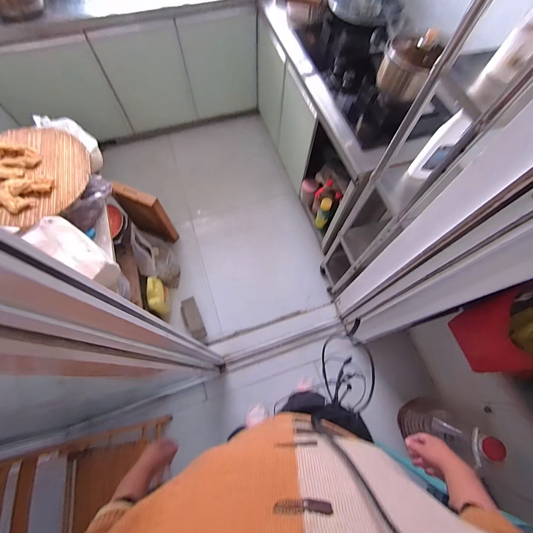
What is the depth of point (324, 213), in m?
1.462
